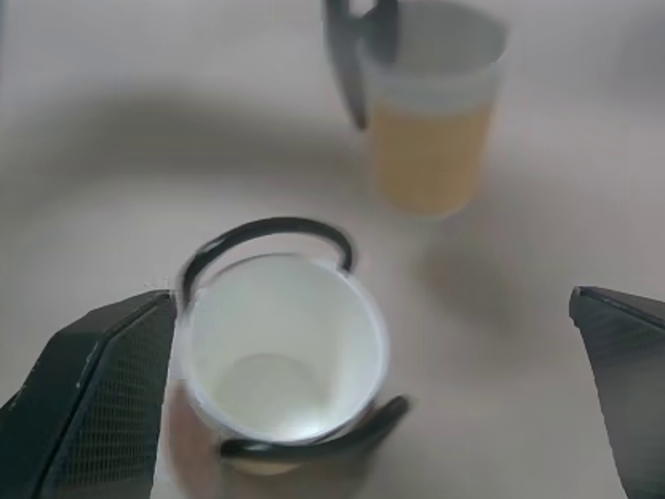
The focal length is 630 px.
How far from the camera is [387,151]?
0.306 m

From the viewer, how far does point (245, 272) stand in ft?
0.817

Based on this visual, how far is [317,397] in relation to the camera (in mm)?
287

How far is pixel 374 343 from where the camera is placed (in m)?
0.243

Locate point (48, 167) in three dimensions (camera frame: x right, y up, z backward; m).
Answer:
(-0.170, 0.049, -0.371)

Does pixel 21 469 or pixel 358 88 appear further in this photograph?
pixel 358 88

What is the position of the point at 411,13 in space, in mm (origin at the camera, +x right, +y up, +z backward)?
(35, 105, -280)

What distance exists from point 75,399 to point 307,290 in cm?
19.7

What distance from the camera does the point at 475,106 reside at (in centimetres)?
28.0

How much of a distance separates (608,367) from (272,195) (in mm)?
297

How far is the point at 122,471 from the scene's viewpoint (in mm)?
76

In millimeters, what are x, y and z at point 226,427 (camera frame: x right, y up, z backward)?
(-38, -64, -222)

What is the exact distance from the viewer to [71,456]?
6.3cm

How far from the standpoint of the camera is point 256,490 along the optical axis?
0.288 meters

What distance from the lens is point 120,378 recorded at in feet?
0.250

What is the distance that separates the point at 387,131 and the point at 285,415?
13.9 cm

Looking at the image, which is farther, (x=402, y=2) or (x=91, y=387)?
(x=402, y=2)

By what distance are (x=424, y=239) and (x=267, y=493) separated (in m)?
0.169

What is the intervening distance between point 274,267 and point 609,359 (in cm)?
17.3
